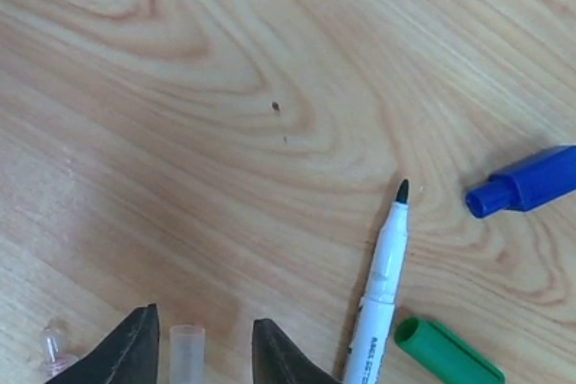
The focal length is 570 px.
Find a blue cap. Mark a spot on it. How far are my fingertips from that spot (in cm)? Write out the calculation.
Where the fingertips would meet: pixel (202, 326), depth ≈ 14.9 cm
Blue cap: pixel (523, 186), depth ≈ 16.1 cm
Forward = object depth - fingertip depth = 16.1 - 14.9 = 1.2 cm
Right of the fingertips ≈ 9.2 cm
Down from the fingertips ≈ -3.9 cm
Distance = sqrt(forward^2 + right^2 + down^2) = sqrt(1.2^2 + 9.2^2 + (-3.9)^2) = 10.1 cm
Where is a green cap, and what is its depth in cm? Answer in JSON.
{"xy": [423, 338], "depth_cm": 16.7}
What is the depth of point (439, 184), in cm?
17.1
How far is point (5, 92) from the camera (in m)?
0.152
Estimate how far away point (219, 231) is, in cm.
16.4
